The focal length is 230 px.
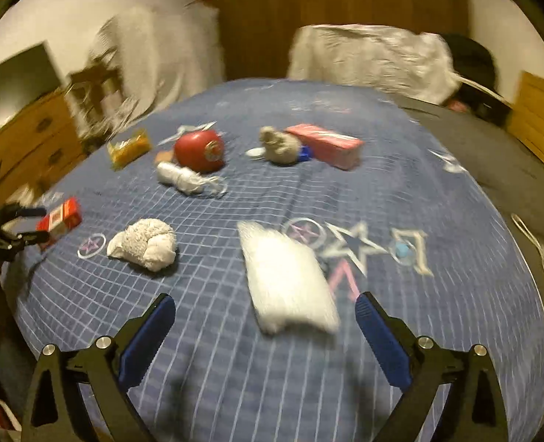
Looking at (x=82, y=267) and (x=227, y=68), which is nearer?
(x=82, y=267)

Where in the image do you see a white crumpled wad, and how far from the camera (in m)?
(145,244), 0.171 m

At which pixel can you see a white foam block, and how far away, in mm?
(287,279), 147 mm

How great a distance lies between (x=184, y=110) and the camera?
2.162 feet

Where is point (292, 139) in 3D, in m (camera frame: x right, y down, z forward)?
(0.030, -0.117, 0.312)

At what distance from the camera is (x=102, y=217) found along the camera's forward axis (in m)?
0.255

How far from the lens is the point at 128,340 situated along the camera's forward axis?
2.37 inches

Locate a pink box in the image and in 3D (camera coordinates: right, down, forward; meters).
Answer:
[326,145], at (0.081, -0.112, 0.320)

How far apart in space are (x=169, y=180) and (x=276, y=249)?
21.1 cm

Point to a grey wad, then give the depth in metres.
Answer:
[279, 145], 0.304 metres

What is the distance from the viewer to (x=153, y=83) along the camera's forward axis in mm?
1134

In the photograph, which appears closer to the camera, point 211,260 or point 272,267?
point 272,267

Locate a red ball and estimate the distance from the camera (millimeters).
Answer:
(199, 150), 303 millimeters

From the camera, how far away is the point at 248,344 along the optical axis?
0.457ft

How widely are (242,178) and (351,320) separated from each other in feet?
0.729

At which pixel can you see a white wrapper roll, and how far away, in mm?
(184, 177), 279 mm

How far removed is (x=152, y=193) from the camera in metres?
0.288

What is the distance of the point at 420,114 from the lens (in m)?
0.669

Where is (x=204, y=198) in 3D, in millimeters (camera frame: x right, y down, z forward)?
(-83, -29, 272)

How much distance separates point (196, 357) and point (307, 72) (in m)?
1.569

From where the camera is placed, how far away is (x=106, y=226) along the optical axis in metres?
0.240

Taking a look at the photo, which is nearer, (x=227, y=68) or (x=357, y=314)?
(x=357, y=314)

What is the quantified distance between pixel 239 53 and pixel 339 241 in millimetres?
2732
